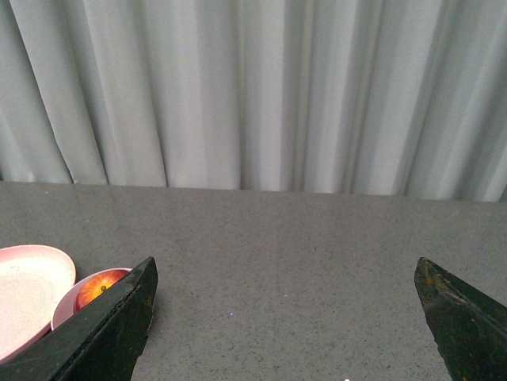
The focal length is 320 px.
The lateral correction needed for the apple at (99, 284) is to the left.
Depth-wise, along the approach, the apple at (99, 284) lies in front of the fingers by 20.4 cm.
